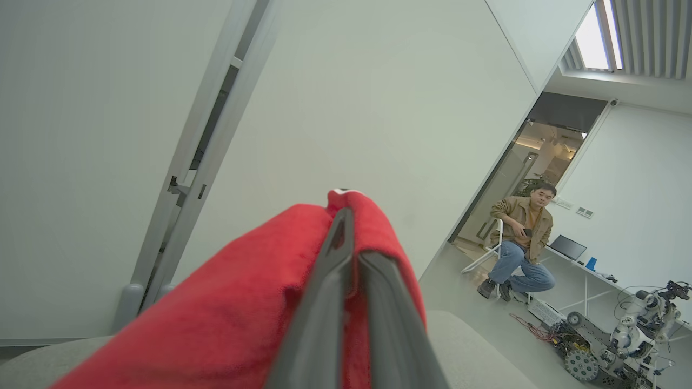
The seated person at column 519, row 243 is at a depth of 8.0 ft.
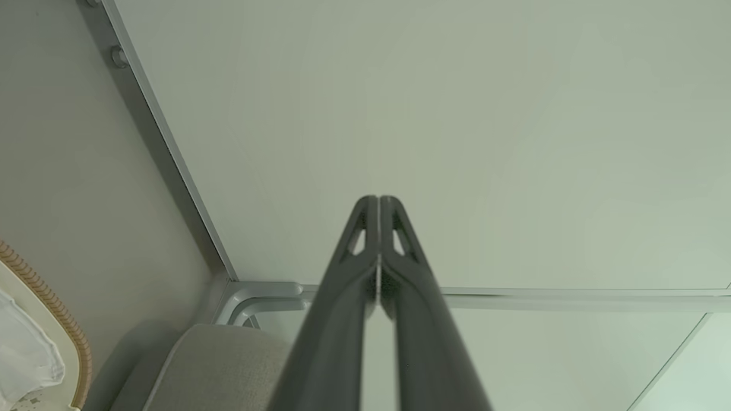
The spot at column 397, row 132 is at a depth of 2.0 ft.
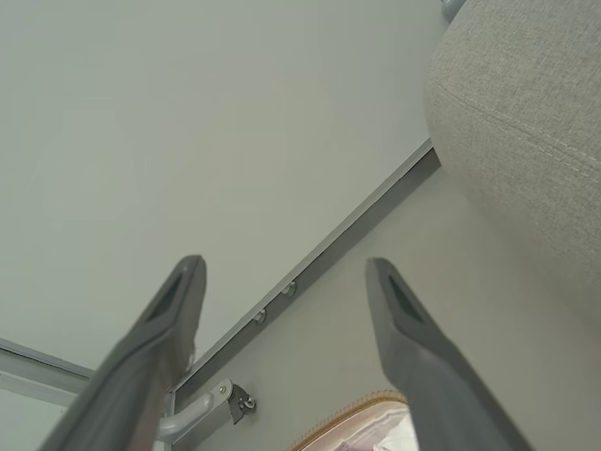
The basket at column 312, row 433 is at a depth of 1.5 ft.
